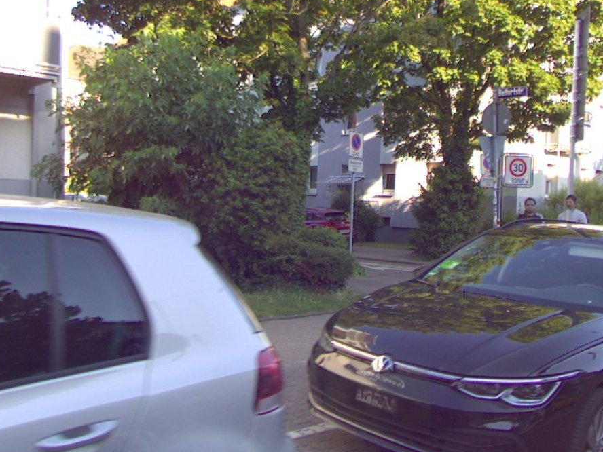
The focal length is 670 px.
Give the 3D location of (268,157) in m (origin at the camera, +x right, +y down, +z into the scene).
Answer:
(-0.50, -1.00, 10.19)

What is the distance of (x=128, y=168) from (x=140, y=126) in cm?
64

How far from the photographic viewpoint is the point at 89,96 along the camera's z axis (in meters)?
10.2

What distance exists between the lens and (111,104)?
10.1m

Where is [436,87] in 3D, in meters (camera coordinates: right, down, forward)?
(4.63, -4.55, 23.48)

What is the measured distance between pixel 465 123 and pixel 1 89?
515 inches

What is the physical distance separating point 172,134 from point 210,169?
0.81 metres

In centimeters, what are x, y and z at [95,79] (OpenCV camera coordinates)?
(-310, -212, 996)

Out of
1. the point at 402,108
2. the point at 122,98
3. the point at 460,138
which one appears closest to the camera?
the point at 122,98

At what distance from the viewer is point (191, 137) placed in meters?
10.5

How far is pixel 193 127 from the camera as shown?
1024cm

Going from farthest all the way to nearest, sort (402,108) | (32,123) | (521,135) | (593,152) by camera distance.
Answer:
(593,152) → (402,108) → (521,135) → (32,123)

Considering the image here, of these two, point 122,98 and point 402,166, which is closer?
point 122,98

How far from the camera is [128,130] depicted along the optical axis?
10.1 metres

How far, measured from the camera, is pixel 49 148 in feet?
44.0

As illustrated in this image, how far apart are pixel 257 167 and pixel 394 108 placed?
49.8ft

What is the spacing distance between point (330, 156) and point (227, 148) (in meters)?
22.5

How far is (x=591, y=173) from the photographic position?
2954 cm

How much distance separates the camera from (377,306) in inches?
170

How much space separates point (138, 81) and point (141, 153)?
1.96 meters

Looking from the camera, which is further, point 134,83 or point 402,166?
point 402,166

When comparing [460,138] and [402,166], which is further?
[402,166]

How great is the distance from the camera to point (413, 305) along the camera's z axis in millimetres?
4216
